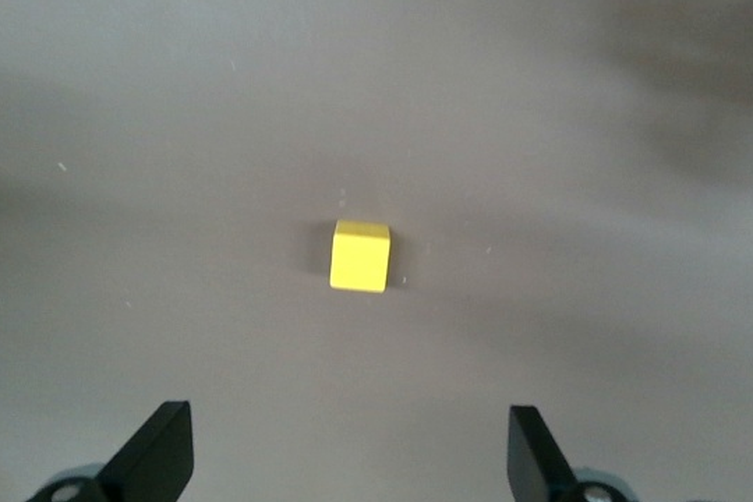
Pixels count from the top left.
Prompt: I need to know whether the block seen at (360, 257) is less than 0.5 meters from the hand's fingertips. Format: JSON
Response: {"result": true}

